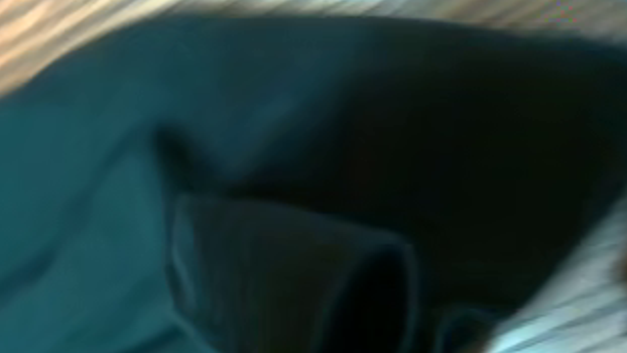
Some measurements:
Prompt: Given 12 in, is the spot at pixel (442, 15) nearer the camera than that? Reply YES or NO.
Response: YES.

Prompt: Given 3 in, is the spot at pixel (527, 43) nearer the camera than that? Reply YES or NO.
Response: NO.

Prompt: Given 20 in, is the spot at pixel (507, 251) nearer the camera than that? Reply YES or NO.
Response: YES.

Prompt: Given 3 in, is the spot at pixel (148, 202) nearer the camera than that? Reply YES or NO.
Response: NO.

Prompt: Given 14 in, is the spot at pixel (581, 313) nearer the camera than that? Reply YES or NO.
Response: YES.

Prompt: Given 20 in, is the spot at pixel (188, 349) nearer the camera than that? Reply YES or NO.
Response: YES.

